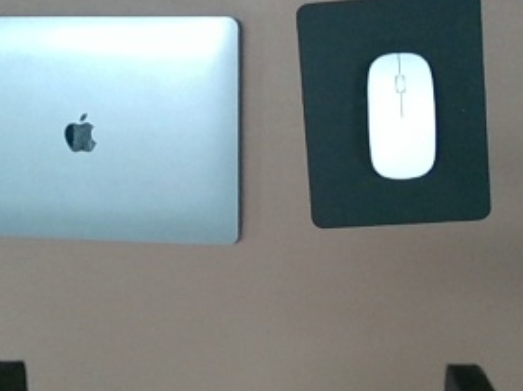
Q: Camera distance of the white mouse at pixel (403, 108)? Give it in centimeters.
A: 63.7 centimeters
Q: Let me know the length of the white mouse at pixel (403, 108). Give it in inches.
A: 4.4 inches
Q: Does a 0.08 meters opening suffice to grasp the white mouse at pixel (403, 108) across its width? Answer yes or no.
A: yes
